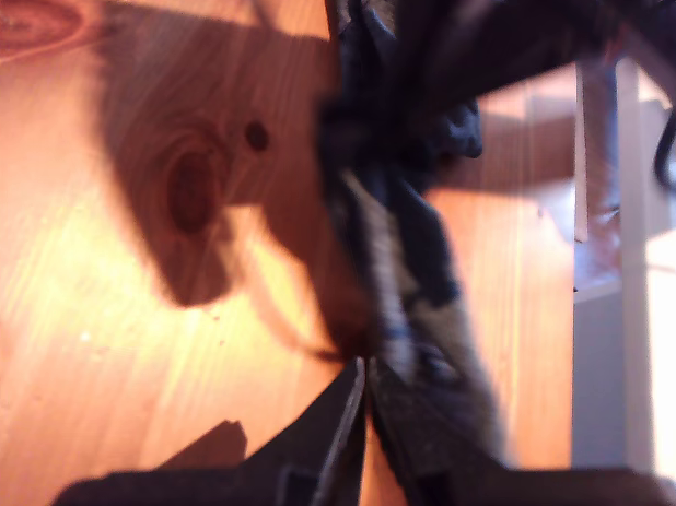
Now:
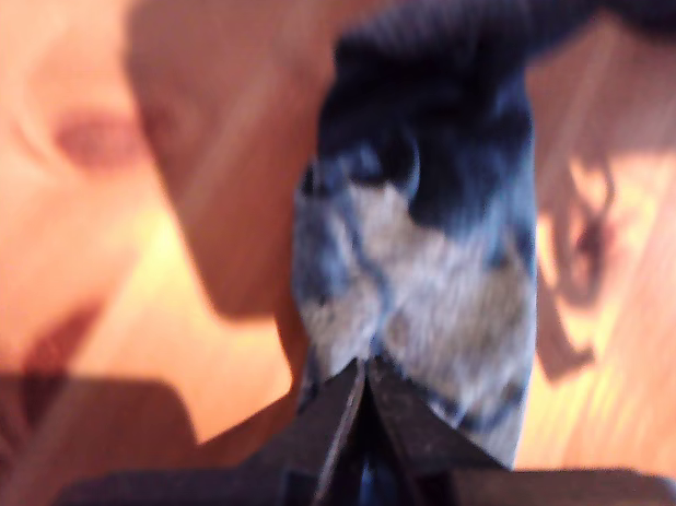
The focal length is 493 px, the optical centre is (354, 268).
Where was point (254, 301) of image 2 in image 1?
hidden
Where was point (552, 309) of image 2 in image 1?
hidden
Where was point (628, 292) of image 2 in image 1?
hidden
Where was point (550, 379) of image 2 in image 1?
hidden
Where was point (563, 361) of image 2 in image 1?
hidden
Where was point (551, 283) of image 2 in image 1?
hidden
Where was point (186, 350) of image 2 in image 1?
out of view
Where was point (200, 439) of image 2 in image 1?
out of view
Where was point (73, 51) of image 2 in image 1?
out of view
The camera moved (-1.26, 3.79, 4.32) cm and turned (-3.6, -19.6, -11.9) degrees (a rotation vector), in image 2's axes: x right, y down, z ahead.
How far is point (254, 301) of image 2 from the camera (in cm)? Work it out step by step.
In image 1: hidden, so can't triangulate
Depth by eye ~ 13.7 cm
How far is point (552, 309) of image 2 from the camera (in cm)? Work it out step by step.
In image 1: hidden, so can't triangulate
Depth by eye ~ 16.2 cm
